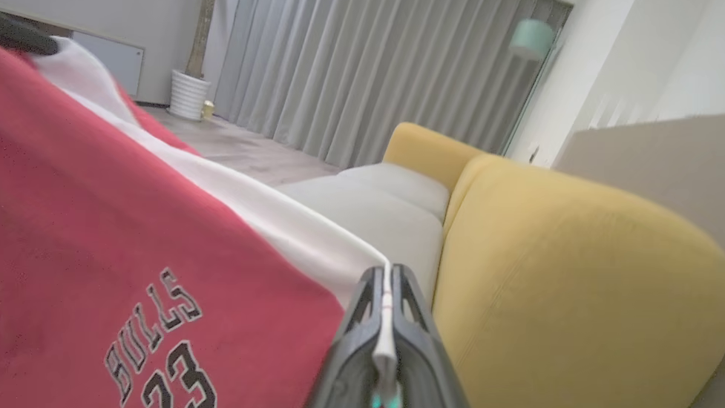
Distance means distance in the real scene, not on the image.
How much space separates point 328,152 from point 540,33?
7.004 ft

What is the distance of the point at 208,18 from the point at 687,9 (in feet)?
10.90

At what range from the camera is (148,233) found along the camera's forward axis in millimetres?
157

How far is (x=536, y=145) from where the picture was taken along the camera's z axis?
212.5 centimetres

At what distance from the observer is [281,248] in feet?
0.45

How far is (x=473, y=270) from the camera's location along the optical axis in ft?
1.85

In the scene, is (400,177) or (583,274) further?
(400,177)

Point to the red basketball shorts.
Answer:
[21,248]

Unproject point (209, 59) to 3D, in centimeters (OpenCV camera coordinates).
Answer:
(-146.3, -137.6, 377.8)

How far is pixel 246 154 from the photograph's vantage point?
2938 mm

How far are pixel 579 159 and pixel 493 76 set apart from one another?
233.6 cm

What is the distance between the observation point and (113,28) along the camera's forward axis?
2.77 metres

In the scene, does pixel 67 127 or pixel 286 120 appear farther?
pixel 286 120

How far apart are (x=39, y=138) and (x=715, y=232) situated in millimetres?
781

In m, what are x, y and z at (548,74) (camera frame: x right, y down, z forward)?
(1.428, -0.990, 2.839)

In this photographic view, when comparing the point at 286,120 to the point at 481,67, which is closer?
the point at 481,67

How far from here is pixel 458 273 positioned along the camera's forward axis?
2.208ft

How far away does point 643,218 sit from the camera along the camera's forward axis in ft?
1.35
